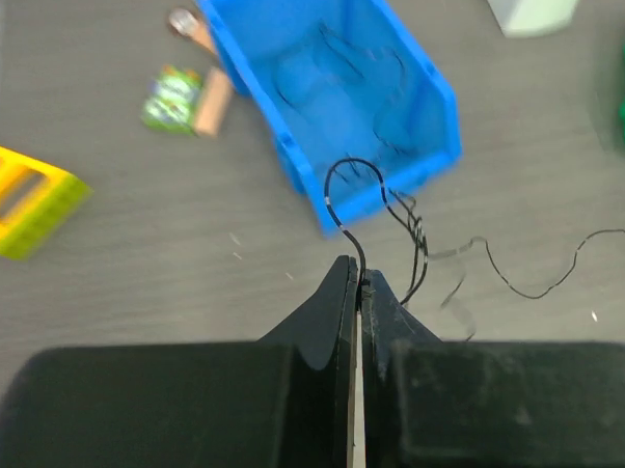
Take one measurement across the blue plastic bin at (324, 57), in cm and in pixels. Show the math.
True span ≈ 15.1 cm
Opposite edges: (263, 115), (407, 31)
Apparent span = √((407 − 263)² + (115 − 31)²) = 167 px
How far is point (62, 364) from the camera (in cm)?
3.3
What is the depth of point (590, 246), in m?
0.470
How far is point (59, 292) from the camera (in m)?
0.427
